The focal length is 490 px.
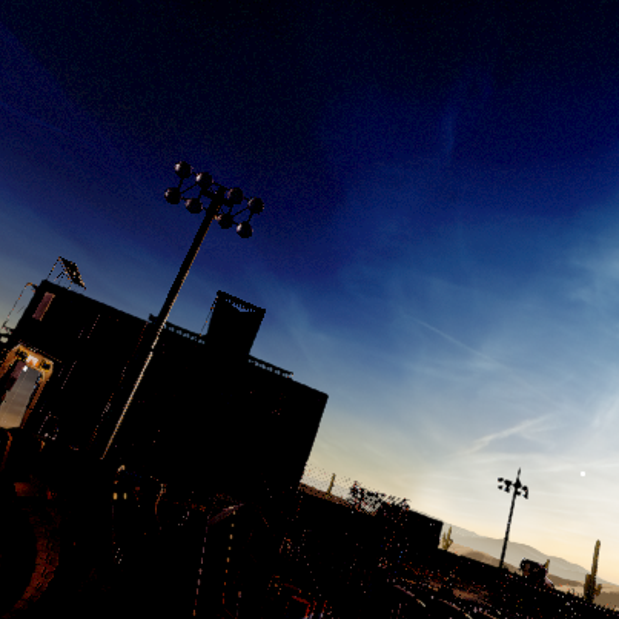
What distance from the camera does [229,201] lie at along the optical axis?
51.9 ft

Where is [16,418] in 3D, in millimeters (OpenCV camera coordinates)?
(-6086, 2295, 10444)

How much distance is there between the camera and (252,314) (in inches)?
1585

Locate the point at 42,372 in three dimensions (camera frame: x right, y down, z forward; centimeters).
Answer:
(-559, 135, 1056)

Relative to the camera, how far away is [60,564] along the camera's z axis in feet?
31.5

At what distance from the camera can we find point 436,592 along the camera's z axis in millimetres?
34426

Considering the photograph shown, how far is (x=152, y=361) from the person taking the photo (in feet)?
140

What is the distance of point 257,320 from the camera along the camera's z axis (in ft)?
132

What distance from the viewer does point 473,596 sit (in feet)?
129

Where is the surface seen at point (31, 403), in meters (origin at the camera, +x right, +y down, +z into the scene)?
(-5.81, 1.99, 10.52)

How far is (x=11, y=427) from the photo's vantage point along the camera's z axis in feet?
30.9

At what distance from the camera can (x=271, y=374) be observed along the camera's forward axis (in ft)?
136
